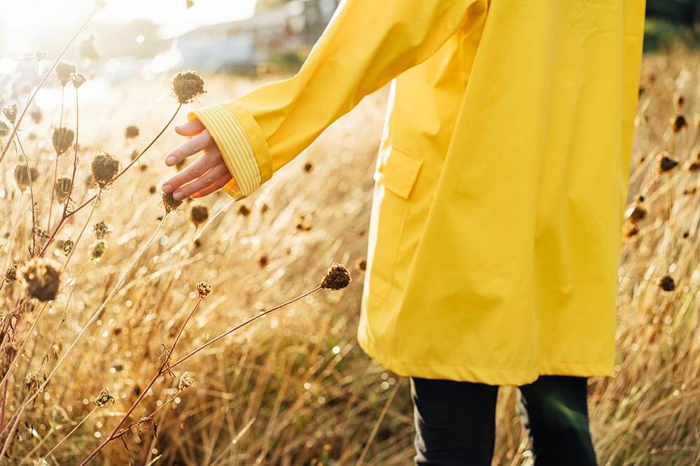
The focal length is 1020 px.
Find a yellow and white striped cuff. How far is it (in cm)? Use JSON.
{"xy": [232, 148], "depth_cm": 144.9}
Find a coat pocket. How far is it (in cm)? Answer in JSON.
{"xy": [389, 215], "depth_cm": 174.3}
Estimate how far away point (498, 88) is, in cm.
163.2
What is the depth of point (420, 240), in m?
1.677
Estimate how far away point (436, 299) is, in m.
1.680
